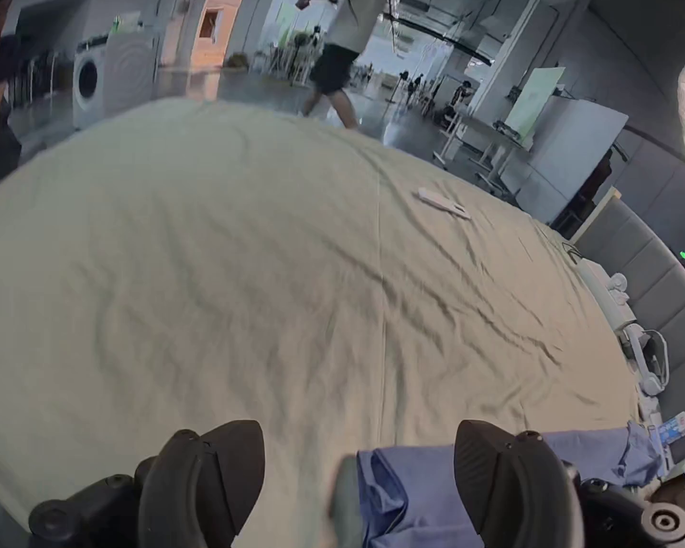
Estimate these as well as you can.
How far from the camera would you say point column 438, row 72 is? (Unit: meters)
about 5.05 meters

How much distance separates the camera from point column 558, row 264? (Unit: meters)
about 0.71 meters

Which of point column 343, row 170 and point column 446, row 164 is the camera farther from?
point column 446, row 164

